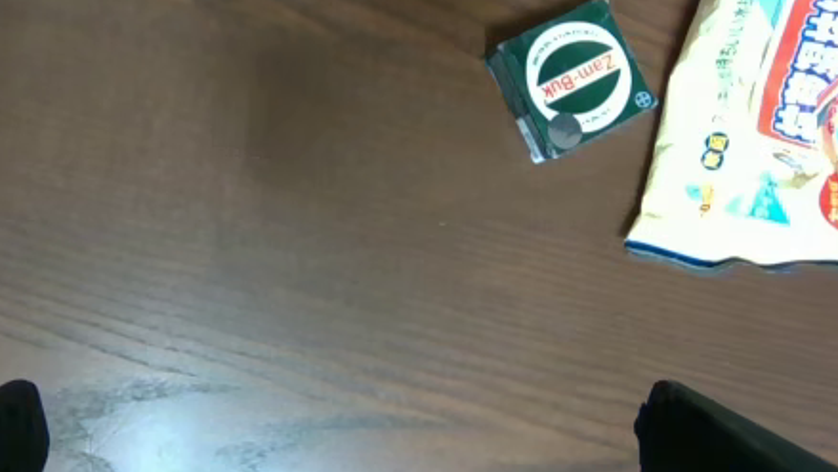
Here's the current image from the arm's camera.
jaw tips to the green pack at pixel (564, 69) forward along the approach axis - 23.1 cm
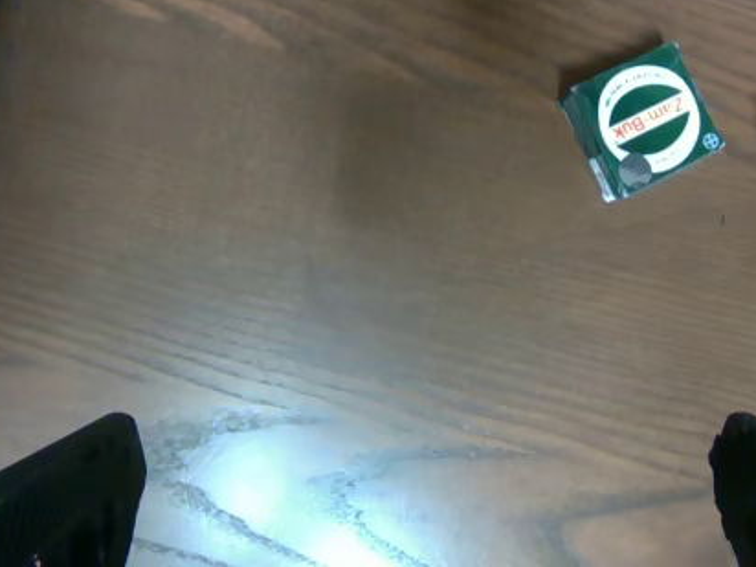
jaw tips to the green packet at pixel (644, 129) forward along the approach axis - 22.9 cm
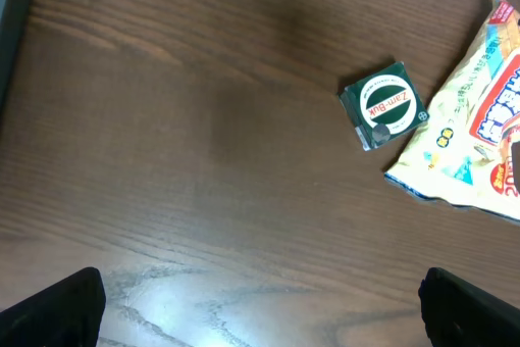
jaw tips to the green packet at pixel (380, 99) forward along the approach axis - 23.3 cm
